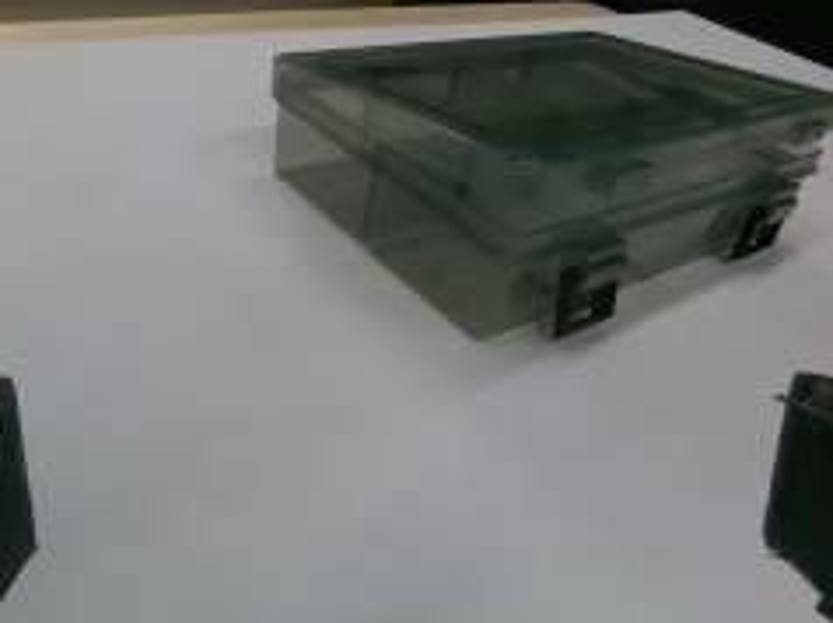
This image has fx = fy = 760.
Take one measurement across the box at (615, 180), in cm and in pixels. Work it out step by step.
True size ≈ 20.4 cm
Opposite edges: (314, 199), (814, 168)
Size in the image = √((814 - 314)² + (199 - 168)²) = 501 px
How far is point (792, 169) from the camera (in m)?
0.30
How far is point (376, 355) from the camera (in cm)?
23.0
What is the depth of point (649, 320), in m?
0.27
